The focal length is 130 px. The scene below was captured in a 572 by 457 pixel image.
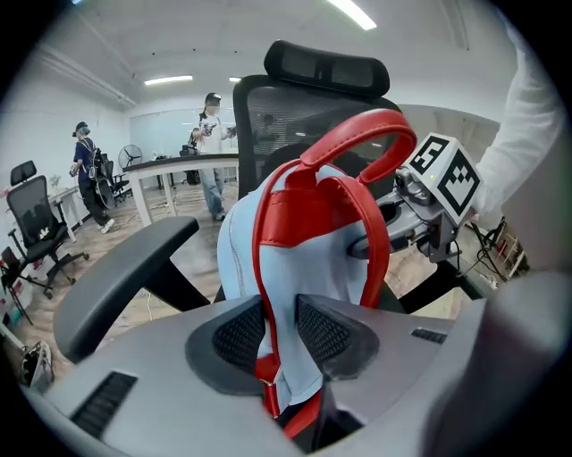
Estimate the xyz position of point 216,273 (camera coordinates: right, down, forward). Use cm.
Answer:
(-50.6, 33.2, 91.3)

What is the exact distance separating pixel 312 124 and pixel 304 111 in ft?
0.156

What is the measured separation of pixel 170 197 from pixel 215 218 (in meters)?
0.627

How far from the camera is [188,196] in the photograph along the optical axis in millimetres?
2378

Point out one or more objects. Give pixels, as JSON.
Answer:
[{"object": "red straps", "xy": [357, 147]}]

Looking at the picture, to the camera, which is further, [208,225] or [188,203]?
[188,203]

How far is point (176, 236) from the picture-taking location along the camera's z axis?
0.170 m

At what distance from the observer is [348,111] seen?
307mm

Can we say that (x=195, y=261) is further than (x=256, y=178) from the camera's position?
Yes

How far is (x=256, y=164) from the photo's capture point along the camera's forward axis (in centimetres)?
31.7

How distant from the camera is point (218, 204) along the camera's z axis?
64.88 inches

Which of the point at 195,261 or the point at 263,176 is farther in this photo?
the point at 195,261

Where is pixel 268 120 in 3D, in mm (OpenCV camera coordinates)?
(-44, -289, 302)

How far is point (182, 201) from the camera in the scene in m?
2.166

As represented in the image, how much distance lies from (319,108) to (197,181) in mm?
3906

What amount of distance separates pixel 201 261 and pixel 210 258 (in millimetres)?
80

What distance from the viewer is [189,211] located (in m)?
1.802

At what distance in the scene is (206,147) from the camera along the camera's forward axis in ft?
4.260
